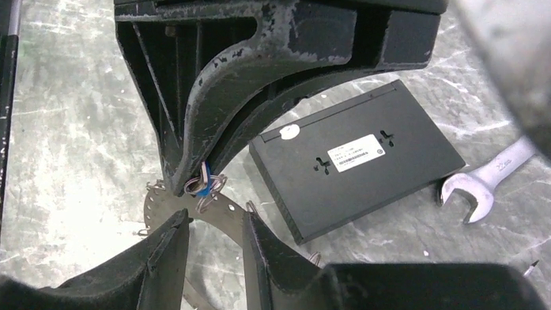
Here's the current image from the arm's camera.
- If the silver spanner slid straight away from the gripper, which way would it move across this image, left or right?
A: left
B: right
- B
- To bring the silver spanner and the gripper together by moving only the gripper, which way should it go in the camera view: right or left?
A: right
B: left
- A
